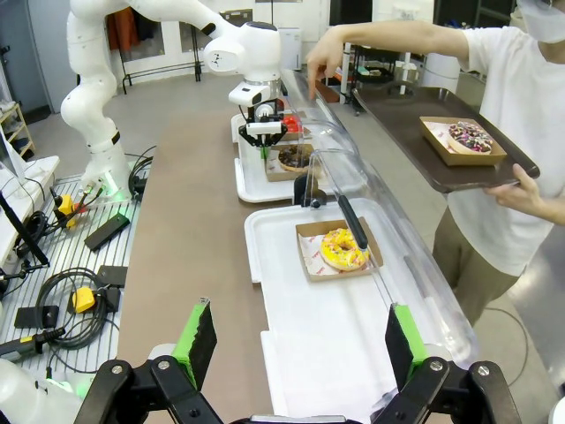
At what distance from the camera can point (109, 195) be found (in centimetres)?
95.9

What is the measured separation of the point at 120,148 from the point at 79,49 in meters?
0.38

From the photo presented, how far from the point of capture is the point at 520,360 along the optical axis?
4.008ft

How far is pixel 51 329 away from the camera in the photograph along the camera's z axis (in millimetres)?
616

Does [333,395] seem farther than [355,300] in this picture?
No

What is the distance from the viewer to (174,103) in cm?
324.1

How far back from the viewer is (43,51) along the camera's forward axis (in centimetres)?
291.3

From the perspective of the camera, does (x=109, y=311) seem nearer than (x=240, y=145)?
Yes

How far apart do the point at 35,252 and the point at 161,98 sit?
3.21 meters

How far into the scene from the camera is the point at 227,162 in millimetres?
867

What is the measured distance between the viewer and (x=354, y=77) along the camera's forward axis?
292.3 centimetres

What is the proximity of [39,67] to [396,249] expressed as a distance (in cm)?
472.6

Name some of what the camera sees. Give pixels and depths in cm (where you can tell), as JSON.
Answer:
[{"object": "yellow donut", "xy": [345, 249], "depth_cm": 60.0}, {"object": "dark serving tray", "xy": [416, 133]}]

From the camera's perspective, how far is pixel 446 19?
3.54 m

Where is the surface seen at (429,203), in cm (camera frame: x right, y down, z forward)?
(101.4, -11.0, 207.2)

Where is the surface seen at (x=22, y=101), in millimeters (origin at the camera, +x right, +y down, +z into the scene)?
(-3826, -1735, 3334)

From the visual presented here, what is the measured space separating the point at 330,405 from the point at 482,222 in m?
0.57

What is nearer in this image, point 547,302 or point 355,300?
point 355,300
